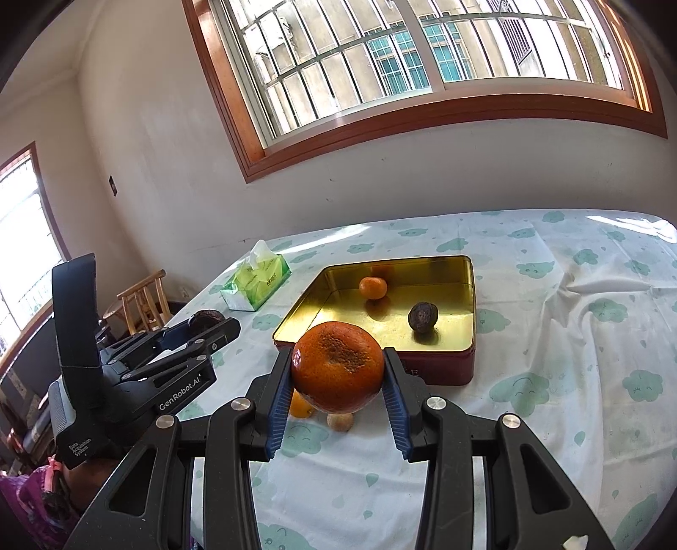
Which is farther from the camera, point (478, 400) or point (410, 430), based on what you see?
point (478, 400)

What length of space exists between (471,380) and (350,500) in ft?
0.537

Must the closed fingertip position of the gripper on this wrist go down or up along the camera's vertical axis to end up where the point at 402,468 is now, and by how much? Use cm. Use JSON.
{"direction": "down", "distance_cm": 11.7}

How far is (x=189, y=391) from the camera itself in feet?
0.422

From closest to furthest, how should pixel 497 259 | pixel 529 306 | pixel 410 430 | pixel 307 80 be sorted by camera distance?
pixel 410 430 → pixel 529 306 → pixel 497 259 → pixel 307 80

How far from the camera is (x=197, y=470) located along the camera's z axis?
21.9 centimetres

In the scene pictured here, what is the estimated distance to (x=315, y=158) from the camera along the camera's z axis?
0.769 metres

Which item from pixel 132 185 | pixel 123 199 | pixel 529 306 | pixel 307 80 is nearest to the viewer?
pixel 529 306

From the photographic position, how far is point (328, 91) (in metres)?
0.798

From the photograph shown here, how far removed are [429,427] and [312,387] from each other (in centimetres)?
4.8

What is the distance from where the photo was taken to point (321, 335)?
0.108m

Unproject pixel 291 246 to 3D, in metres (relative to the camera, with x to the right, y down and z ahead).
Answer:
(-0.133, -0.120, 0.740)

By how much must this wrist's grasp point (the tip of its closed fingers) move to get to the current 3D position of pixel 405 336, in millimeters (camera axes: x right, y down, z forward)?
(84, 24, 185)

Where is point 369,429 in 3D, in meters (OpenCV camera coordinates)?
(0.031, 0.136, 0.224)

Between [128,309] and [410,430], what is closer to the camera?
[410,430]

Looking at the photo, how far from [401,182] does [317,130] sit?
0.332 m

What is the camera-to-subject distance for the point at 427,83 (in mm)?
628

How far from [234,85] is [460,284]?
108.8cm

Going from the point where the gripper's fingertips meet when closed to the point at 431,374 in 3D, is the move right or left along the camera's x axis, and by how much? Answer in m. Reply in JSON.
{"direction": "right", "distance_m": 0.091}

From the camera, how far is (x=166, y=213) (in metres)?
1.384

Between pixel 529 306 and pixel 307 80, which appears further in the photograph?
pixel 307 80

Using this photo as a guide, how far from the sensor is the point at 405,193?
70.9 cm

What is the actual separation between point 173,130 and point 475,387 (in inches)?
59.20

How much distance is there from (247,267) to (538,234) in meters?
0.587

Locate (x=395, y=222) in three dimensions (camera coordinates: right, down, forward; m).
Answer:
(0.148, -0.167, 0.632)

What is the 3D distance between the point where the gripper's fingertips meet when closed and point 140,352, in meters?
0.169

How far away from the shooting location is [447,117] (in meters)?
0.517
